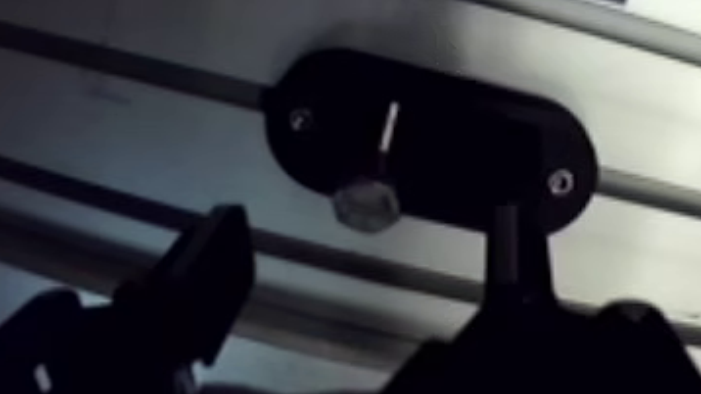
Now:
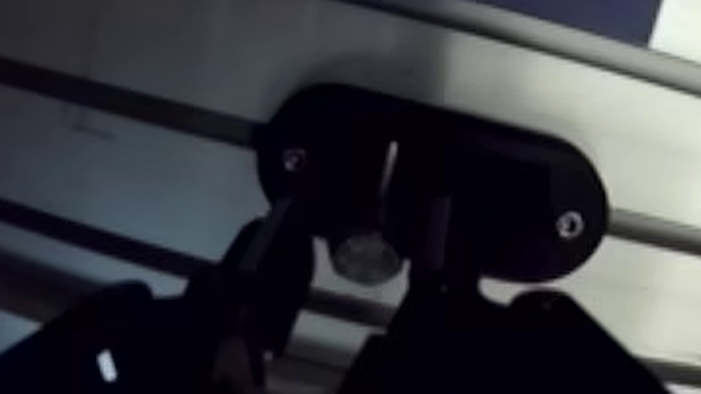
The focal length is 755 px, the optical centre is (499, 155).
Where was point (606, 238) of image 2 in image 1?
[594, 195]
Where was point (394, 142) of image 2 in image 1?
[395, 102]
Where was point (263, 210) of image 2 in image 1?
[272, 172]
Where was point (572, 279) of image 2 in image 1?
[561, 235]
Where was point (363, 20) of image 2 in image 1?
out of view
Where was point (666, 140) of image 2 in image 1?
[654, 103]
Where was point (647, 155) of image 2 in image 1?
[635, 117]
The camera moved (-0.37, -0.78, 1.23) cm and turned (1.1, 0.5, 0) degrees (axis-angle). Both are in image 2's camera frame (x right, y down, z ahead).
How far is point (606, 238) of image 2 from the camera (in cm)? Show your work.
Same point in image 1: (594, 195)
Lens distortion: small
With the camera's turn undone = (594, 195) rotated by (-1.1, -0.5, 0) degrees = (587, 210)
Disparity in y = 210 - 238 = -28 px
Pixels from centre = 210 - 155 = 55 px
Depth = (focal length * move down - pixels from centre * move ahead) / disparity = (755 * (-0.78) - 55 * 1.23) / (-28) = (-588.9 - 67.65) / (-28) = -656.55 / (-28) = 23.4 cm
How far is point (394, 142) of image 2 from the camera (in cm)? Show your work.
Same point in image 1: (395, 102)
Lens distortion: small
With the camera's turn undone = (395, 102) rotated by (-1.1, -0.5, 0) degrees = (388, 116)
Disparity in y = 116 - 142 = -26 px
Pixels from centre = 116 - 155 = -39 px
Depth = (focal length * move down - pixels from centre * move ahead) / disparity = (755 * (-0.78) - (-39) * 1.23) / (-26) = (-588.9 - (-47.97)) / (-26) = -540.93 / (-26) = 20.8 cm
